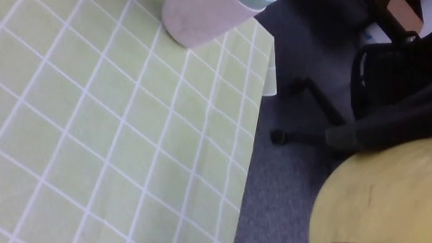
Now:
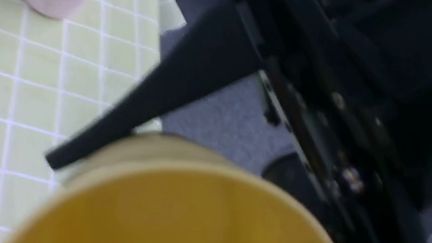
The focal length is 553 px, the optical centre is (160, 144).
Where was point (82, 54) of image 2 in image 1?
[196, 85]
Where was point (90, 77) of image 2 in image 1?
[198, 109]
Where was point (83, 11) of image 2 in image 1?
[206, 48]
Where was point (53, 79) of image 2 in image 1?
[167, 98]
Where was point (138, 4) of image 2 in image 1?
[252, 61]
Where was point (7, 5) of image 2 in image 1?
[146, 18]
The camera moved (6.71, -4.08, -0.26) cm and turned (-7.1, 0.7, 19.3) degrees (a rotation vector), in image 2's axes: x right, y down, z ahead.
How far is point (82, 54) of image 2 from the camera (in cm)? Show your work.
Match in image 1: (196, 85)
Lens distortion: small
With the camera's turn undone = (196, 85) rotated by (7.1, -0.7, -19.3) degrees = (156, 8)
Disparity in x = 156 - 82 = 74 px
Pixels from centre = 156 - 160 = -4 px
Depth = (focal length * move right - pixels from centre * move ahead) / disparity = (553 * 6.71 - (-4) * (-0.26)) / 74 = (3710.63 - 1.04) / 74 = 3709.59 / 74 = 50.1 cm
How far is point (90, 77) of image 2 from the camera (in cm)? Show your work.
Match in image 1: (198, 109)
Lens distortion: small
With the camera's turn undone = (198, 109) rotated by (7.1, -0.7, -19.3) degrees = (166, 31)
Disparity in x = 166 - 90 = 76 px
Pixels from centre = 166 - 160 = 6 px
Depth = (focal length * move right - pixels from centre * move ahead) / disparity = (553 * 6.71 - 6 * (-0.26)) / 76 = (3710.63 - (-1.56)) / 76 = 3712.19 / 76 = 48.8 cm
